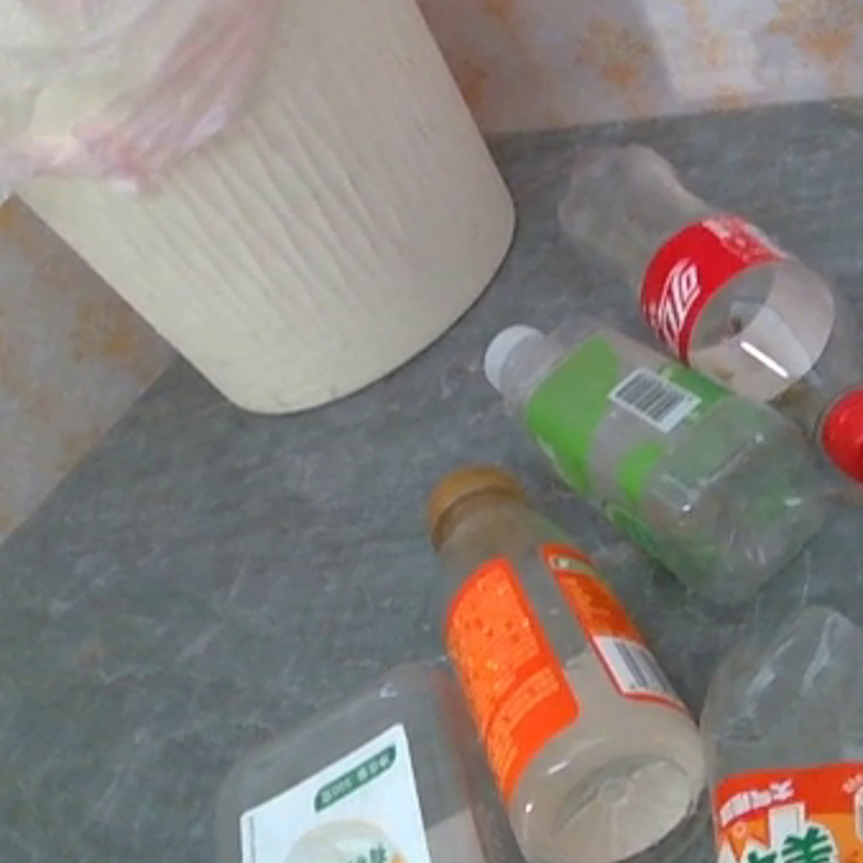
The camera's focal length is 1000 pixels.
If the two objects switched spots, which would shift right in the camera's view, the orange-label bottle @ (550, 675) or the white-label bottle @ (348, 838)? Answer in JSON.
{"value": "the white-label bottle"}
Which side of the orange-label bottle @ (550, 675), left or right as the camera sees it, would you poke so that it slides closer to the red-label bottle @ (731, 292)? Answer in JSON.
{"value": "left"}
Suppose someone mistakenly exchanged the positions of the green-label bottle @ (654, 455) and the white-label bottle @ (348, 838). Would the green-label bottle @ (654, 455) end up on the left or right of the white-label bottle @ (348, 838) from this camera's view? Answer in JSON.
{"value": "left"}
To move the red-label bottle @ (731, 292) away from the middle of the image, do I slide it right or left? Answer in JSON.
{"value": "right"}
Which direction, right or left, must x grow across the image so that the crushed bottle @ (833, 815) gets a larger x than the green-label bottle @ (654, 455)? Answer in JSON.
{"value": "right"}
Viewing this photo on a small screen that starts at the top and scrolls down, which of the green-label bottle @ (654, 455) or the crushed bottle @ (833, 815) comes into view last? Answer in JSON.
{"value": "the crushed bottle"}
